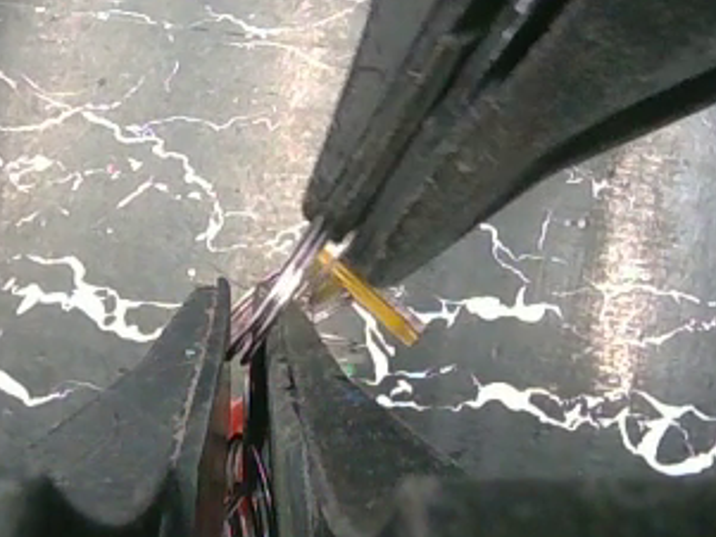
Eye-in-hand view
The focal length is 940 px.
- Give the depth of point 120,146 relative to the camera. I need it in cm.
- 38.2 cm
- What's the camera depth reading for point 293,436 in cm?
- 9.0 cm
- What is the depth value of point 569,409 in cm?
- 36.6 cm
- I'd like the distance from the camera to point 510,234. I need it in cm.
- 37.2 cm
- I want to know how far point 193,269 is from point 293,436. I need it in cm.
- 29.4 cm
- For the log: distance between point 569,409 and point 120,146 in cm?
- 20.7 cm
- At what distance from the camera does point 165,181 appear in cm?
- 38.0 cm
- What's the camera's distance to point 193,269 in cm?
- 37.7 cm
